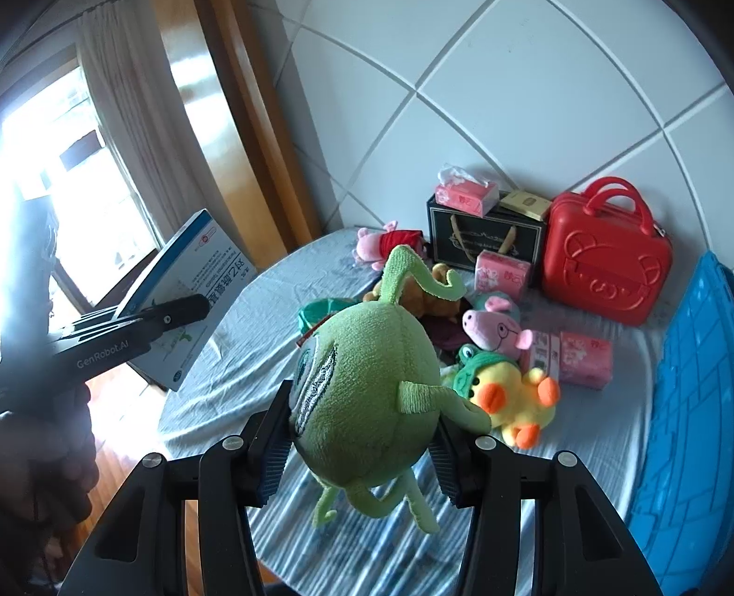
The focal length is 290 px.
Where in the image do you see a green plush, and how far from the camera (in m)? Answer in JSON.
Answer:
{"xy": [365, 394], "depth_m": 0.080}

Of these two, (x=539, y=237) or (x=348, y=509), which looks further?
(x=539, y=237)

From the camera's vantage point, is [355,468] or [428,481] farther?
[428,481]

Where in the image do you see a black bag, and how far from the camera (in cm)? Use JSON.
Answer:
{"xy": [482, 236], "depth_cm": 60.9}

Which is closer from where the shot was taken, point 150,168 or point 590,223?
point 590,223

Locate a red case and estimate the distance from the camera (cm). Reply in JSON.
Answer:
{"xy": [604, 264], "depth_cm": 42.5}

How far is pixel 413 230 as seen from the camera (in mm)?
729

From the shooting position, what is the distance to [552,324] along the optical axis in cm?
53.1

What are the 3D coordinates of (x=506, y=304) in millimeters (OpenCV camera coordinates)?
(251, 9, 479)

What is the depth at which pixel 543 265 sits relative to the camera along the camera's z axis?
0.551 metres

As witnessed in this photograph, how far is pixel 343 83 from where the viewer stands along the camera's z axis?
63.9 centimetres

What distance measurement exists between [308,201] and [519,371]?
2.808ft

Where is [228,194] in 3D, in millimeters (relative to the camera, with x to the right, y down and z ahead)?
(-556, -426, 1017)

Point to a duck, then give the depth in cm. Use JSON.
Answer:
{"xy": [509, 400], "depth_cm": 36.6}

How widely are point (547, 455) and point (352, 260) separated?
703mm

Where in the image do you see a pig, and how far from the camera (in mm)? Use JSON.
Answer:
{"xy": [498, 327], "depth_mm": 431}

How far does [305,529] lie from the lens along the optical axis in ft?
1.115

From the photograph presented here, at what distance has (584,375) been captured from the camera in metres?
0.395

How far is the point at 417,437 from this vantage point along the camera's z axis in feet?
0.266

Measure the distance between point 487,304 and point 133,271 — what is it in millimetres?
1766

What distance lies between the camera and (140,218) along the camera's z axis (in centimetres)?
124.5

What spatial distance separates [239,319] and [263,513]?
1.754 ft

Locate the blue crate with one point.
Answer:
(687, 414)
